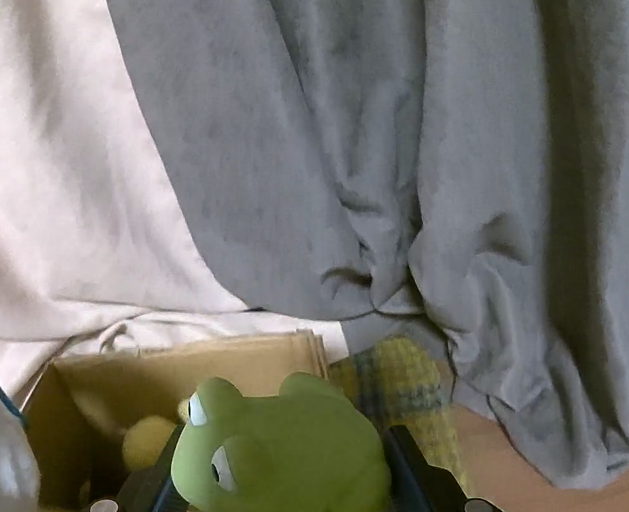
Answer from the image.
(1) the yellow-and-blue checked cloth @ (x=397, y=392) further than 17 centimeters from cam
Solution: yes
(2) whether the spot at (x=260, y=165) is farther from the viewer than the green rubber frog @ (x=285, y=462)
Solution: yes
